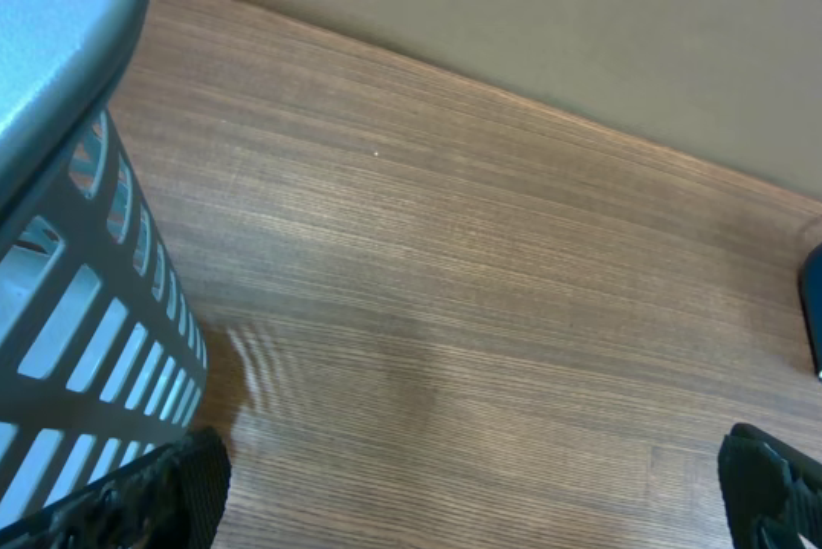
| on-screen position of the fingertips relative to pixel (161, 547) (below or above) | Above. |
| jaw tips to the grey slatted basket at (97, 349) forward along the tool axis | 4.8 centimeters. |
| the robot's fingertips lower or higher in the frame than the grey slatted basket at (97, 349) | Lower. |
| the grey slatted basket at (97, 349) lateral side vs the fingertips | Left. |
